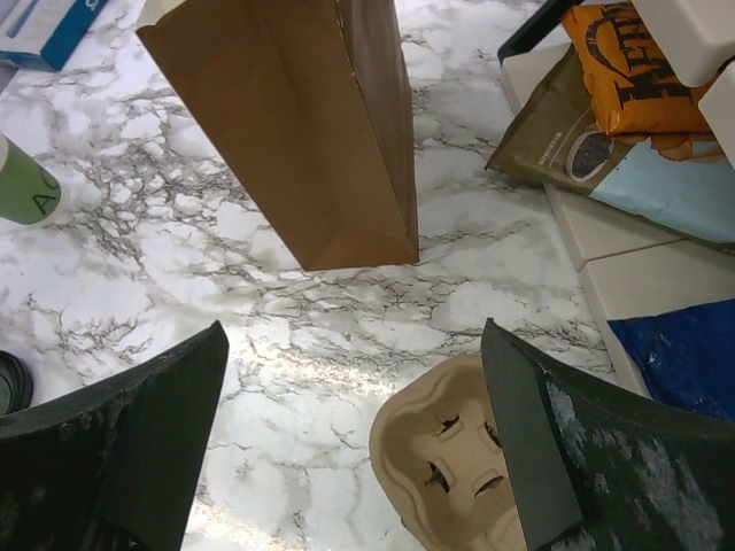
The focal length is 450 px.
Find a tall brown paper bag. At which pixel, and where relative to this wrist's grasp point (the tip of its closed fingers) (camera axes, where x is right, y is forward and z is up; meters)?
(310,126), offset (-0.031, 0.128, 0.113)

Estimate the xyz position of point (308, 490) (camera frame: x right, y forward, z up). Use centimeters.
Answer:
(-5.0, 36.2, -17.2)

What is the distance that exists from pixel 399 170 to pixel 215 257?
228 mm

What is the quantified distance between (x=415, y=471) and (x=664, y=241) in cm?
26.5

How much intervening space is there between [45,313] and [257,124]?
0.38 m

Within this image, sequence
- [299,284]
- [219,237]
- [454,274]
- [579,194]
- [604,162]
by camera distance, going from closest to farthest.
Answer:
[604,162], [579,194], [454,274], [299,284], [219,237]

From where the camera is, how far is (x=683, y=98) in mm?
339

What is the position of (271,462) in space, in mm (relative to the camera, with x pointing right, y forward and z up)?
(-83, 376, -154)

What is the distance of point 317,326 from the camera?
1.356ft

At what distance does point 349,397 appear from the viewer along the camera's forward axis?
0.38 meters

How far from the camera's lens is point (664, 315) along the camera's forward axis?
324 mm

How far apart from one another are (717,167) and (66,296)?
0.61 m

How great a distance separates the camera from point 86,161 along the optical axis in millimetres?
553

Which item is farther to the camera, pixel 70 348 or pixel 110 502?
pixel 70 348

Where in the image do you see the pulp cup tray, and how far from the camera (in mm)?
(454, 459), 300 mm

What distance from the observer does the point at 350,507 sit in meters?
0.35

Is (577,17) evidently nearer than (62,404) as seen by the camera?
No

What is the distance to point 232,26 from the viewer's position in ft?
0.70

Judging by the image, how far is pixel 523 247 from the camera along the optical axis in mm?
403
